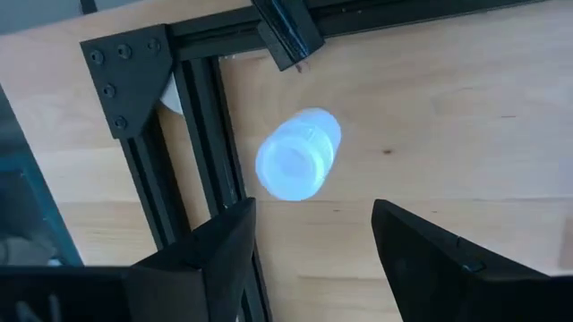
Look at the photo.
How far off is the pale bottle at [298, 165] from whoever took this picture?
Around 13.0 cm.
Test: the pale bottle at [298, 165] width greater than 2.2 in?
no
